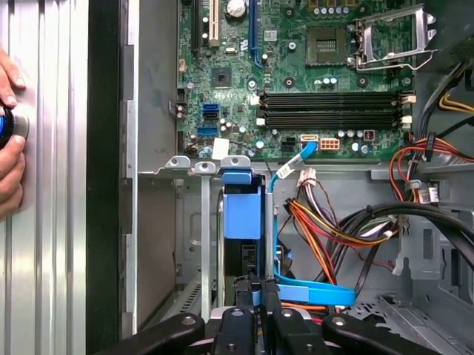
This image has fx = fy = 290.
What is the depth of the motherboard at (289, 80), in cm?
30.5
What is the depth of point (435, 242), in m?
0.255
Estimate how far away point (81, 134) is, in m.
0.351
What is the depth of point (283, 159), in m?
0.317
